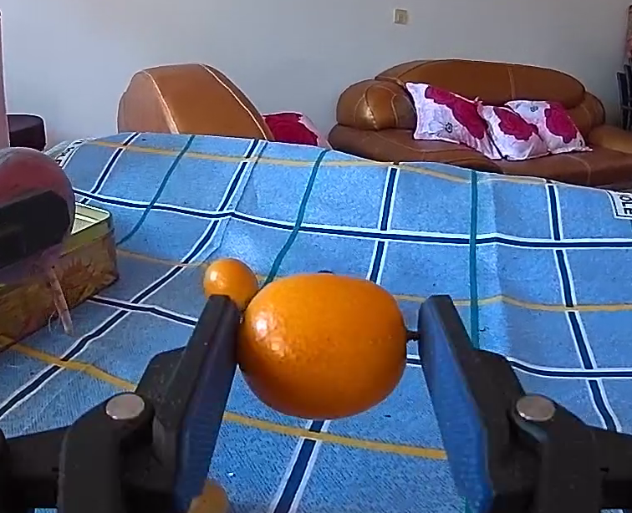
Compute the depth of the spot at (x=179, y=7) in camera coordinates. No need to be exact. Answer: Somewhere near 2.3 m.
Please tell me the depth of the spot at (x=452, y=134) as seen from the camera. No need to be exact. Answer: Estimated at 2.4 m.
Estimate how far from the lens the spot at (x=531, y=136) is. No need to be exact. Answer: 2.6 m.
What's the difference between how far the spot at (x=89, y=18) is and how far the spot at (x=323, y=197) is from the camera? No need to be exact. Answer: 1.7 m, approximately.
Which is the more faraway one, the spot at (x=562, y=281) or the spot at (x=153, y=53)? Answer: The more distant is the spot at (x=153, y=53).
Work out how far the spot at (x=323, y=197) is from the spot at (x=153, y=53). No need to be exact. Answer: approx 2.3 m
